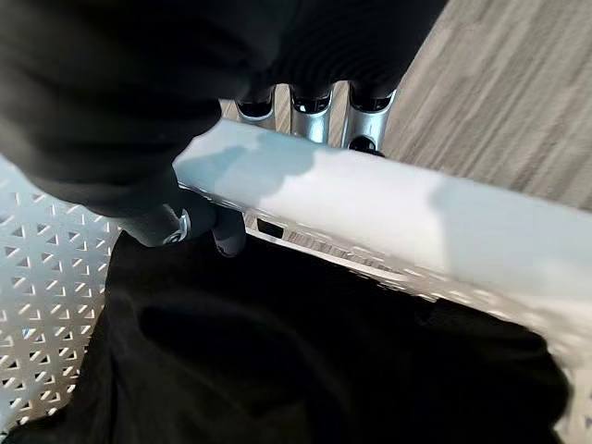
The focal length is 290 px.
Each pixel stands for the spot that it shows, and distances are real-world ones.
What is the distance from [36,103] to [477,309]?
0.156m

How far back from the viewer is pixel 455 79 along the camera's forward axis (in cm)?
70.1

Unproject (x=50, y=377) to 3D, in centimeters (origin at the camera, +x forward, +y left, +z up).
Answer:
(20.9, 16.6, -10.2)

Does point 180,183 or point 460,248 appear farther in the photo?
point 180,183

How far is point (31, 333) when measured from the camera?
196mm

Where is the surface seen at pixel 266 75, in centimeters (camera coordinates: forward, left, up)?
(7.0, 0.4, 3.9)

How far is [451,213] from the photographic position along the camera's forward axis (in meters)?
0.077

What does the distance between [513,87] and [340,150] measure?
2.505 ft

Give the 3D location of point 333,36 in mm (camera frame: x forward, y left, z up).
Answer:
(59, -10, 40)

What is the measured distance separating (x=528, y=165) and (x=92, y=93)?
75.7cm

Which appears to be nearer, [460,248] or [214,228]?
[460,248]

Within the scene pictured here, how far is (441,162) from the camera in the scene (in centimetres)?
69.1

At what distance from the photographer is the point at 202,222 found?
0.111 metres

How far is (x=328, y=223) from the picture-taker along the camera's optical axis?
0.094m

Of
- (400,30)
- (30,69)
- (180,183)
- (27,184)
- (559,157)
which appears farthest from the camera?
(559,157)

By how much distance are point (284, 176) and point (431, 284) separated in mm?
69

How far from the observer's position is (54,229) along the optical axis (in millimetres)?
181

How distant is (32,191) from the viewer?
17.0 cm

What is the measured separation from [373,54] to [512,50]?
822 mm

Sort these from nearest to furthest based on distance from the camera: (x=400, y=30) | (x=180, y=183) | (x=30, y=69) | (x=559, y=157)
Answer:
1. (x=30, y=69)
2. (x=400, y=30)
3. (x=180, y=183)
4. (x=559, y=157)

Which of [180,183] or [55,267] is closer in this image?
[180,183]

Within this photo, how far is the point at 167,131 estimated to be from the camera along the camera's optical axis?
54 millimetres

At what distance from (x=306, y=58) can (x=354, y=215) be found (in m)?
0.045
